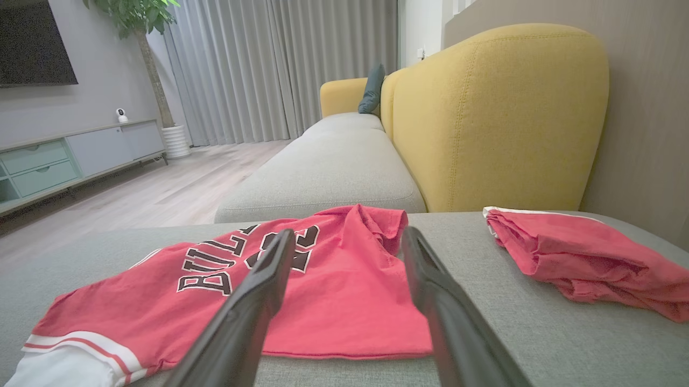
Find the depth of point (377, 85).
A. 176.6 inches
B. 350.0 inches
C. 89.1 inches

C. 89.1 inches

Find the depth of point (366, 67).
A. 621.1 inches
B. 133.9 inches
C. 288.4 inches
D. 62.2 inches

B. 133.9 inches

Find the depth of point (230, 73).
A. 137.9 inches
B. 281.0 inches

A. 137.9 inches

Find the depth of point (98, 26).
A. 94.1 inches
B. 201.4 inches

A. 94.1 inches

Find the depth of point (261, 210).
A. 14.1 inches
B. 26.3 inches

B. 26.3 inches

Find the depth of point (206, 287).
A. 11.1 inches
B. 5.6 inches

A. 11.1 inches

